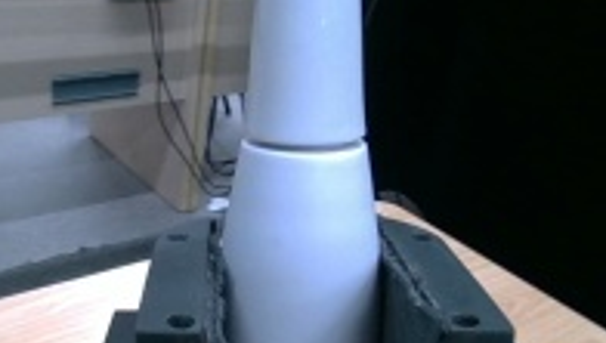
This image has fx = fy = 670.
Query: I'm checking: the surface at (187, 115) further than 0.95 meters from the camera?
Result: Yes
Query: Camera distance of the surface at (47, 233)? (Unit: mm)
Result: Depth: 1540 millimeters.
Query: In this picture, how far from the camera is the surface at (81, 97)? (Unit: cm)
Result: Roughly 145.3 centimeters from the viewpoint.
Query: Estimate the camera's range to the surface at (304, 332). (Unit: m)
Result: Estimated at 0.091 meters.
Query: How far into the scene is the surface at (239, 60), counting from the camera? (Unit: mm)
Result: It's roughly 1696 millimeters from the lens.
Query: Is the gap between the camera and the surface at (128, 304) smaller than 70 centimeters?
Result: Yes
